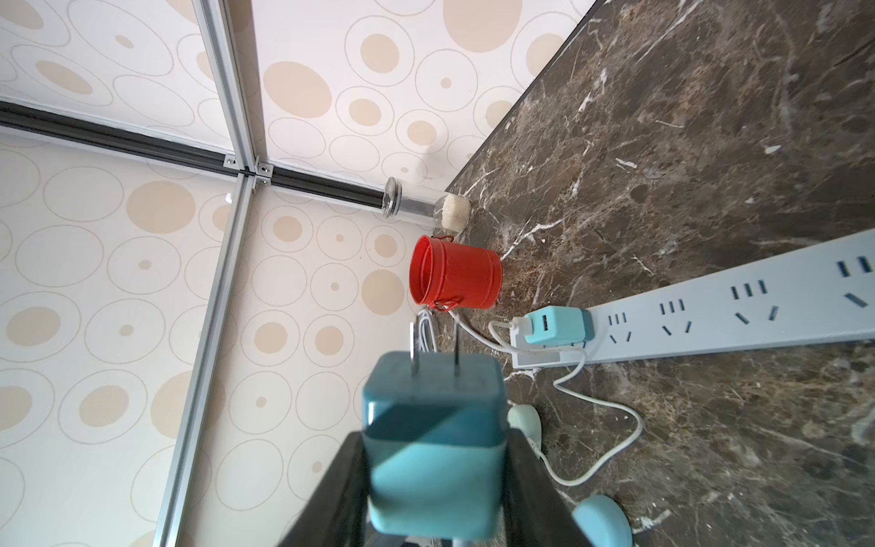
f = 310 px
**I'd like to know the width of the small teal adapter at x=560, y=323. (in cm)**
3.2 cm

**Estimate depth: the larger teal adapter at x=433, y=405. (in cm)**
8.2 cm

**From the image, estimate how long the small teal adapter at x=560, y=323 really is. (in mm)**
53 mm

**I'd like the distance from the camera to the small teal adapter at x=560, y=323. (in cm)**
25.3 cm

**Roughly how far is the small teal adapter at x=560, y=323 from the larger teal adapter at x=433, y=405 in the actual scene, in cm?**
20.0 cm

